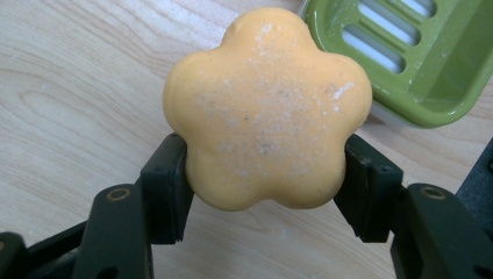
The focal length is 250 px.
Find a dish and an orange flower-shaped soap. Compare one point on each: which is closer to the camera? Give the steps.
Dish: pixel (442, 92), depth ~ 12.9 cm
Orange flower-shaped soap: pixel (268, 109), depth ~ 7.1 cm
Depths: 7.1 < 12.9
Closer: orange flower-shaped soap
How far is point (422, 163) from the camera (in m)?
0.16
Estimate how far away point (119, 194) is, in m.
0.07
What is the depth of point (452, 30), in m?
0.13
